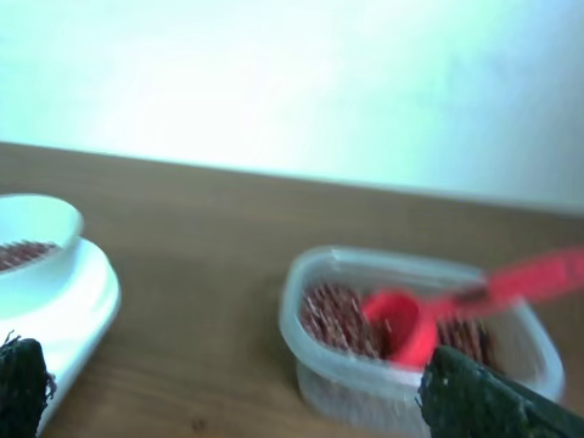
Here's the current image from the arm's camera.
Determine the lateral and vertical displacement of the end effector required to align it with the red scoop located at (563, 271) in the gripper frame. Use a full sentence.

To line the gripper up with the red scoop located at (563, 271) in its own frame, it should move 15.1cm right and 2.8cm down.

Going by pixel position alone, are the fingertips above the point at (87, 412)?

Yes.

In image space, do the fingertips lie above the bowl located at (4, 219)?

No.

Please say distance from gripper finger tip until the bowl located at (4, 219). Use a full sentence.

Measured at the fingertips, my distance to the bowl located at (4, 219) is 32.7cm.

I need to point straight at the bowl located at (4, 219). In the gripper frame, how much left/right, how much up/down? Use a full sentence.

The in-plane displacement from the gripper axis to the bowl located at (4, 219) amounts to 20.9cm left and 7.4cm down.

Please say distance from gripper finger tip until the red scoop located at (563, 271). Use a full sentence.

Measured at the fingertips, my distance to the red scoop located at (563, 271) is 17.6cm.

